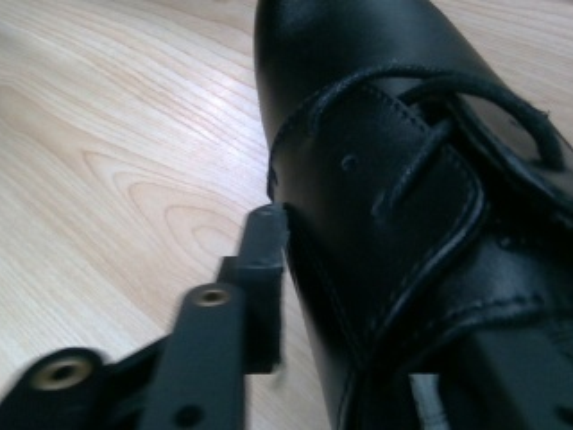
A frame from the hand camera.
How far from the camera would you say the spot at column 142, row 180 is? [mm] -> approx. 216 millimeters
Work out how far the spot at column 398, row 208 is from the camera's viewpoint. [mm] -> approx. 77 millimeters
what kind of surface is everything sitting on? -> it's a light, pale surface with a wood grain pattern.
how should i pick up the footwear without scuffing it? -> grip it gently by the sides
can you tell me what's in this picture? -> a black lace-up shoe rests on a pale wood-grain surface, with the black fingers of a gripper reaching in close to it.
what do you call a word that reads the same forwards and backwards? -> a word like that is called a palindrome.
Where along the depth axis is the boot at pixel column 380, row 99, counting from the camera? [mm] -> approx. 91 millimeters
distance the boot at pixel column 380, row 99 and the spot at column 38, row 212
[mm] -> approx. 221 millimeters
